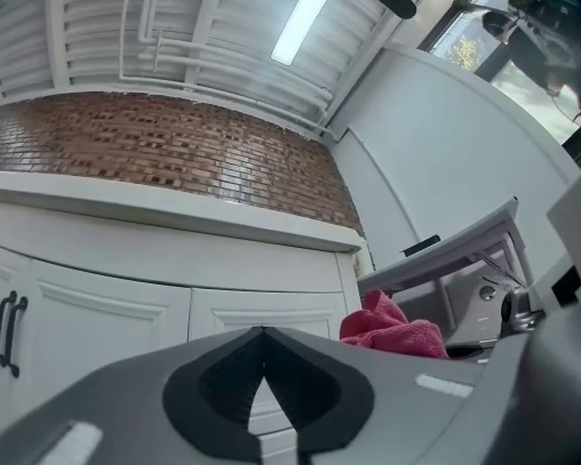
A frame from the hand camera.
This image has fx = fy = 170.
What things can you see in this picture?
There are white cabinets, a brick wall, a pink cloth, a ceiling light, white pipes, a window and parts of a gripper.
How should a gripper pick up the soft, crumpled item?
Pinch a raised fold of the fabric between the fingers and lift it gently so it doesn't snag on anything nearby.
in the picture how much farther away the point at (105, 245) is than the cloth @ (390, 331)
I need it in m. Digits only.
0.06
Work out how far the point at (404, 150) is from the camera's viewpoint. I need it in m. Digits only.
1.28
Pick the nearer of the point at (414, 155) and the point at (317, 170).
point at (414, 155)
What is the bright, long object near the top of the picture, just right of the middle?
It is a light fixture on the ceiling.
